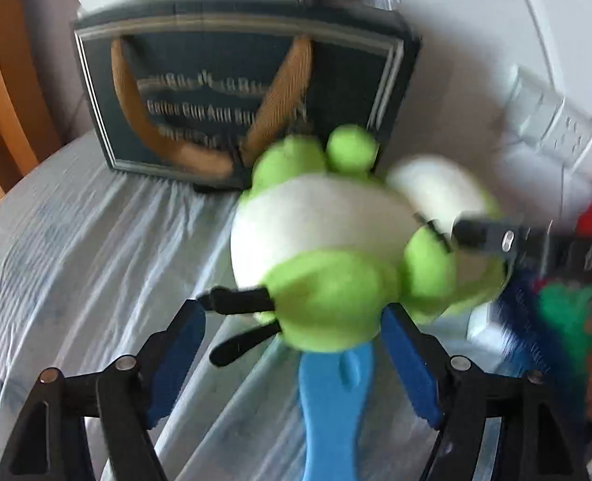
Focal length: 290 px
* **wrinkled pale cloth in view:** yes
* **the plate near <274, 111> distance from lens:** not in view
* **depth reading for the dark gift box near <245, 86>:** 177 mm
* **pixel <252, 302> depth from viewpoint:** 116 mm
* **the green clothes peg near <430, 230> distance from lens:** not in the image
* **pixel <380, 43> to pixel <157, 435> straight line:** 290 mm
